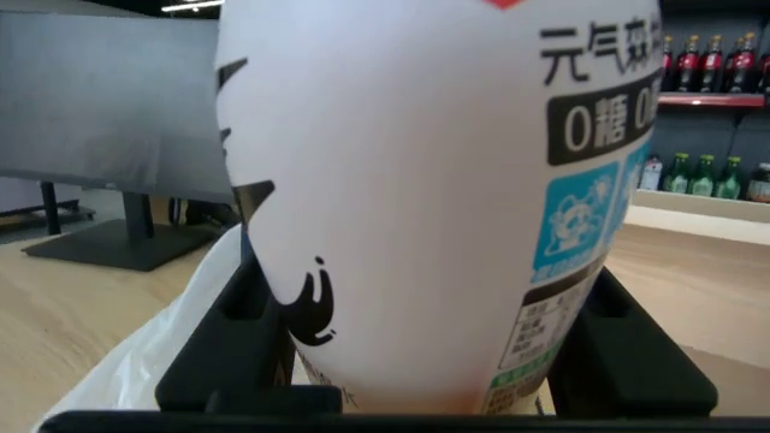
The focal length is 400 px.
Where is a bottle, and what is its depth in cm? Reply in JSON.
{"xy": [397, 191], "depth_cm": 5.3}
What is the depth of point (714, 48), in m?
1.64
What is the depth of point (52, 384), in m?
0.36
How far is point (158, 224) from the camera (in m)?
0.77
